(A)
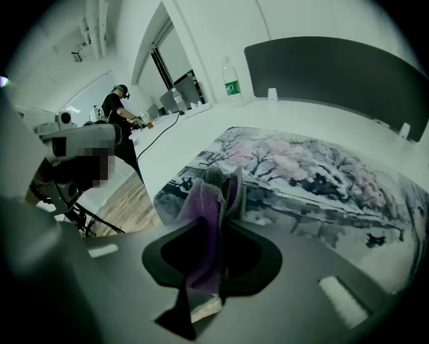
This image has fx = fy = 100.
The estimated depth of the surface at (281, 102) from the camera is 33.8 cm.
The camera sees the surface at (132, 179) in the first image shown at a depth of 202.8 cm.
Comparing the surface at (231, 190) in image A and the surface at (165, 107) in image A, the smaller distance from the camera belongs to the surface at (231, 190) in image A.
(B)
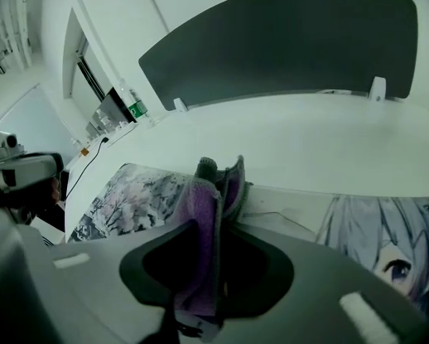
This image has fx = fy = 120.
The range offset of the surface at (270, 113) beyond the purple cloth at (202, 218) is 13.4 cm.
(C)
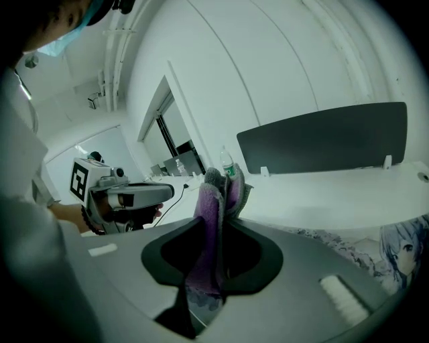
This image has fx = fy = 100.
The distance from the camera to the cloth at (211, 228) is 9.6 cm.
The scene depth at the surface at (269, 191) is 38.6 cm.
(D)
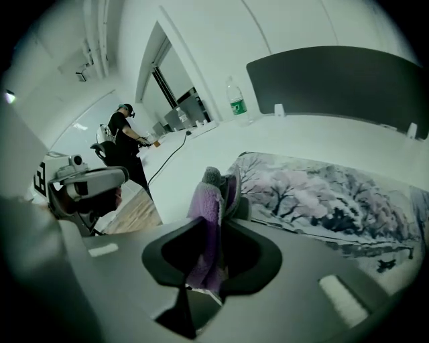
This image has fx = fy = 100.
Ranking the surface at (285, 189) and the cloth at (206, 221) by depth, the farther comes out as the surface at (285, 189).
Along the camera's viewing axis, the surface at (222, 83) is 53.0 cm out.
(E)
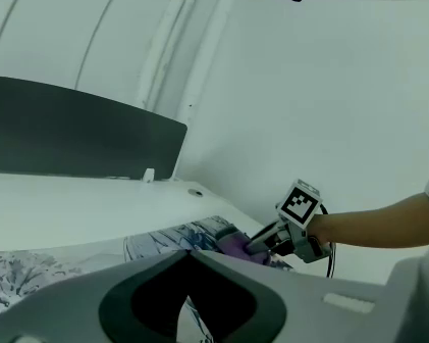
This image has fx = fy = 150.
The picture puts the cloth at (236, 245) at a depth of 34.3 cm.
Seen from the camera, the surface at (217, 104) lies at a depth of 72.5 cm.
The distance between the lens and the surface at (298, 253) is 28.3 cm.
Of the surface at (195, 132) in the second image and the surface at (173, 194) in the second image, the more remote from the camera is the surface at (195, 132) in the second image.
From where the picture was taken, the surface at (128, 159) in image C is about 206.7 cm away.
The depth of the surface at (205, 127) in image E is 76.5 cm.
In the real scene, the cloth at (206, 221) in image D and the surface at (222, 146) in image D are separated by 31.9 cm, point to point.
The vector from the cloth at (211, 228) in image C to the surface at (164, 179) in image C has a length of 158.4 cm.
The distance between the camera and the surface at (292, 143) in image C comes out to 34.5 cm.
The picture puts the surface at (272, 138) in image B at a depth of 18.6 cm.
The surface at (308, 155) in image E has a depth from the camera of 56.8 cm.
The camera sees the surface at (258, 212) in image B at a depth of 12.6 cm.
